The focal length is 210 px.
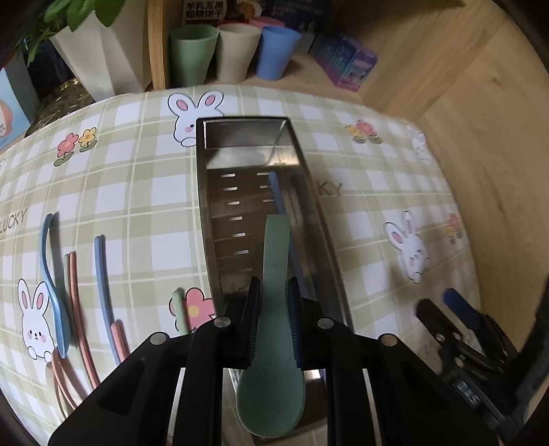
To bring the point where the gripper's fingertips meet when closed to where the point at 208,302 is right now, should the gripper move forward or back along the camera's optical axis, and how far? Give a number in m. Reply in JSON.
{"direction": "forward", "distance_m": 0.030}

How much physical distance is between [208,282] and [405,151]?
394 millimetres

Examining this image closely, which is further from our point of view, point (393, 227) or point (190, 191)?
point (393, 227)

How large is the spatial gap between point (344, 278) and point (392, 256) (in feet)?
0.26

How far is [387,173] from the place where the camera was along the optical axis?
0.28 m

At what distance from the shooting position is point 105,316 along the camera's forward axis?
0.420 feet

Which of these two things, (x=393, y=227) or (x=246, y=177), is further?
(x=393, y=227)

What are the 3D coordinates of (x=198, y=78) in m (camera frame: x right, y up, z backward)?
(-0.117, 0.236, -0.256)

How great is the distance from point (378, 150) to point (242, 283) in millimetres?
290

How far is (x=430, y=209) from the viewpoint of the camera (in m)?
0.28

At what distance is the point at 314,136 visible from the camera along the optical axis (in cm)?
26.2

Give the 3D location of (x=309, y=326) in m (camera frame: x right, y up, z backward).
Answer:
(0.014, -0.038, -0.074)

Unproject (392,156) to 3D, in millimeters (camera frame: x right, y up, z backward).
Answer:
(202, 121, -302)

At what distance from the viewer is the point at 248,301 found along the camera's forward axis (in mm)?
90

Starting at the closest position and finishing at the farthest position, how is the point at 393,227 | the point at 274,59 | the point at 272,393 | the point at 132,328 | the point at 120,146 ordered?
1. the point at 272,393
2. the point at 132,328
3. the point at 120,146
4. the point at 393,227
5. the point at 274,59

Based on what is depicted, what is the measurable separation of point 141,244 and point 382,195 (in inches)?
11.29

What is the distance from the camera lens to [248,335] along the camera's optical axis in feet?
0.23

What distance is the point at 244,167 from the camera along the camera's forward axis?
215mm

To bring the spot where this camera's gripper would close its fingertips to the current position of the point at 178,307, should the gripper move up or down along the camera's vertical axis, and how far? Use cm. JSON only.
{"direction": "down", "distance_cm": 3.0}

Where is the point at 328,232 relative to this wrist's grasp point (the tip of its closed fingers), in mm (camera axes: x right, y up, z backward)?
(44, 31, -34)

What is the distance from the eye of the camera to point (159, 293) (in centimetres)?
15.2

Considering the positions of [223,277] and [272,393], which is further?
[223,277]

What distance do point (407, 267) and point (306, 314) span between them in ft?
0.71

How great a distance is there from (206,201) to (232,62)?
273mm

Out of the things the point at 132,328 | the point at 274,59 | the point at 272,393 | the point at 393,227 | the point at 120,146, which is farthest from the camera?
the point at 274,59

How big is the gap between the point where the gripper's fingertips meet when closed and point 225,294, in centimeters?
5.7

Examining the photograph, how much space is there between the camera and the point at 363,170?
264mm
